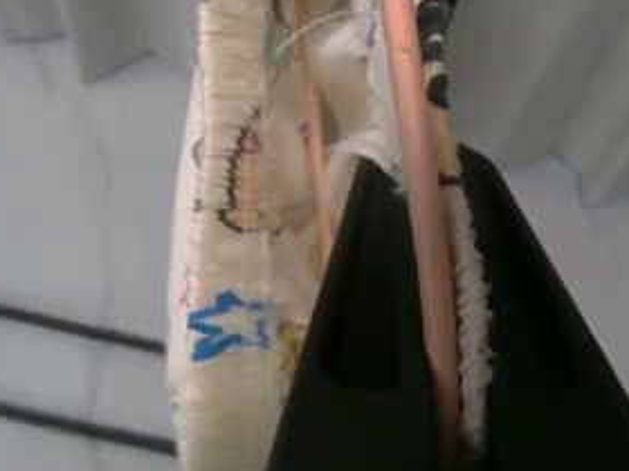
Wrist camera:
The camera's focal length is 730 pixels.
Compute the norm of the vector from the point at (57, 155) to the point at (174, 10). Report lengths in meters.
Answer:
approx 0.33 m
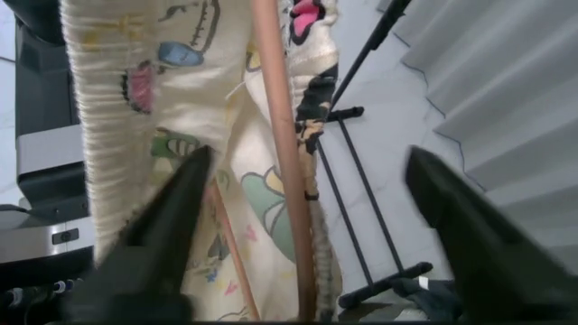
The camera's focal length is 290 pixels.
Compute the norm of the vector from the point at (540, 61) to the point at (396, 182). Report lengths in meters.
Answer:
approx 0.64 m
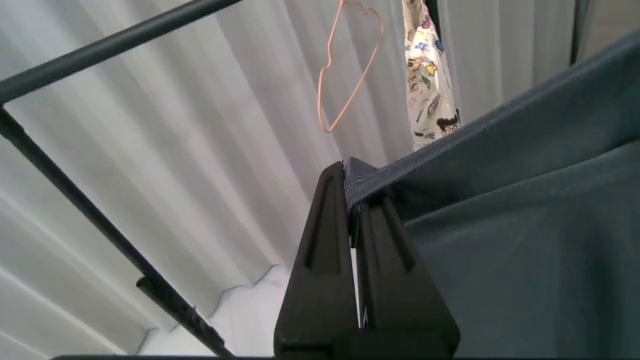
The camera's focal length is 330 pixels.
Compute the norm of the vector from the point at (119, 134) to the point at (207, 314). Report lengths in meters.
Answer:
approx 0.84 m
